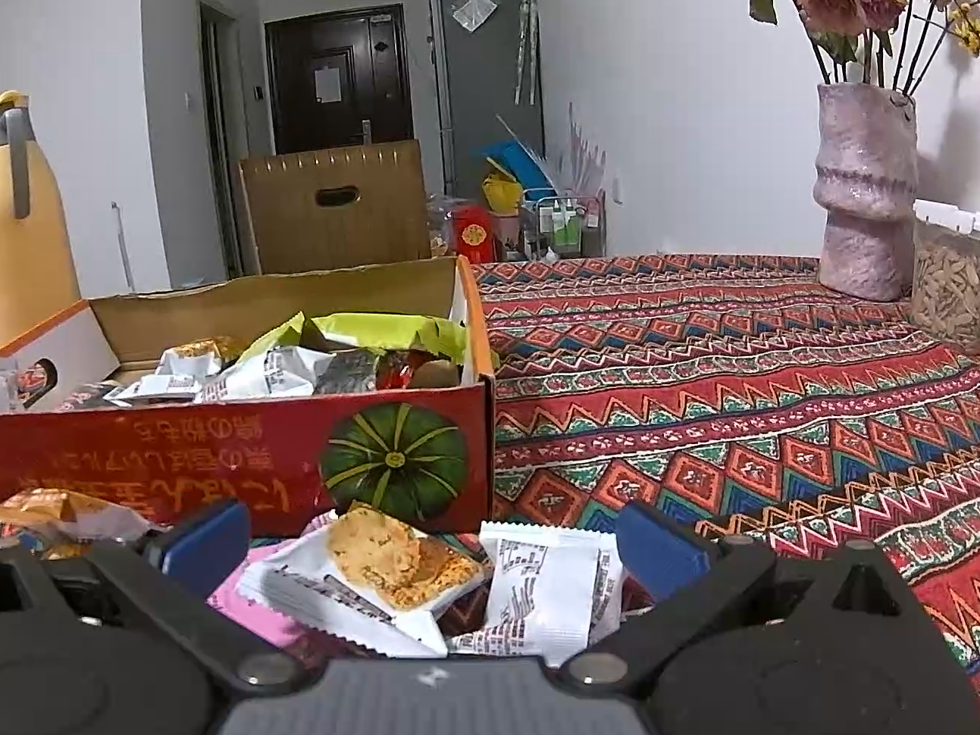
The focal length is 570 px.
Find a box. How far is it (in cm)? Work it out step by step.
Position in the image: (334, 207)
Endpoints: (250, 218), (424, 198)
Size in the image = sqrt((424 - 250)^2 + (218 - 198)^2) = 175 px
Real size ≈ 37.7 cm
Distance from the camera = focal length * real size / size in the image = 570 * 37.7 / 175 = 122.8 cm
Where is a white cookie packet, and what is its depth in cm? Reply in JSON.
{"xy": [557, 580], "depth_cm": 16.4}
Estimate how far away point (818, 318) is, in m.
0.44
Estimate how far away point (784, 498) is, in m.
0.23
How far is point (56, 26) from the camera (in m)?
2.06
